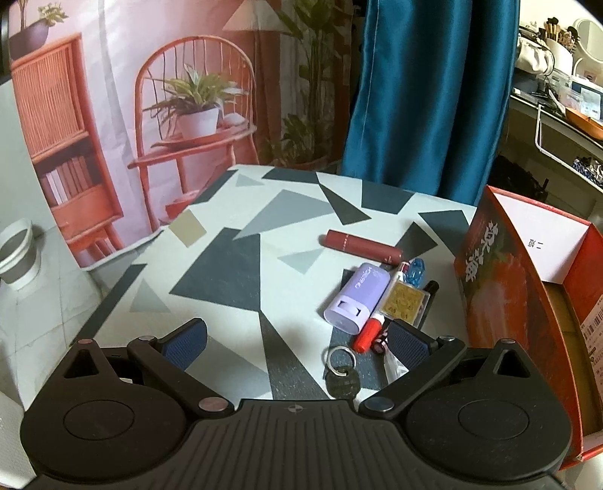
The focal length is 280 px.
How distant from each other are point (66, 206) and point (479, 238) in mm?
910

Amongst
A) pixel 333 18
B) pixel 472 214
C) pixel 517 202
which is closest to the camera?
pixel 517 202

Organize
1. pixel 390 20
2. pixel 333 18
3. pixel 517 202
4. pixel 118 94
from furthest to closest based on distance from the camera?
pixel 333 18 → pixel 118 94 → pixel 390 20 → pixel 517 202

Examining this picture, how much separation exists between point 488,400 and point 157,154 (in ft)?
2.89

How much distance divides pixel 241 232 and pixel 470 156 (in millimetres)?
459

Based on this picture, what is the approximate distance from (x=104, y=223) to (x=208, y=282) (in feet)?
2.04

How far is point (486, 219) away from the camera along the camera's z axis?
260 mm

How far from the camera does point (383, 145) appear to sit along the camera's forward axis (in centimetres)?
48.6

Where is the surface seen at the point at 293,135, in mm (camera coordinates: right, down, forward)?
(-13, -459, 1030)

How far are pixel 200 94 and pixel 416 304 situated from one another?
79.6 centimetres

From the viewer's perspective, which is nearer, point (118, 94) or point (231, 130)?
point (118, 94)

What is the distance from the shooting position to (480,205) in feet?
0.92

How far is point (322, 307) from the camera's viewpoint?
292 millimetres

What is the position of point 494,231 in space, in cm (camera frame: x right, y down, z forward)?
(20.3, -2.3, 23.8)

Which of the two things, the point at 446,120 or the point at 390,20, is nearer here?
the point at 390,20

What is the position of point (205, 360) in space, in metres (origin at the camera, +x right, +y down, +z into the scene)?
(-0.084, 0.098, 0.239)

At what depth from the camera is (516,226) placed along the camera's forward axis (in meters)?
0.27

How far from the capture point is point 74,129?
1.643 feet

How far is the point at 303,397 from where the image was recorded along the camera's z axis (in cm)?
21.8

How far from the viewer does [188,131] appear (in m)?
0.75

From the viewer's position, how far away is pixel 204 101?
0.73m

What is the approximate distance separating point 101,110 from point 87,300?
2.465ft
